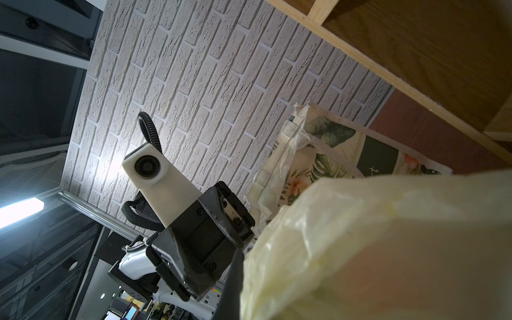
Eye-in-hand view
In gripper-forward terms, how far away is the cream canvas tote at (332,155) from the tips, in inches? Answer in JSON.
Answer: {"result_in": 7.1}
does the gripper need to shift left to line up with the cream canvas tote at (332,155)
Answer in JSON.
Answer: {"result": false}
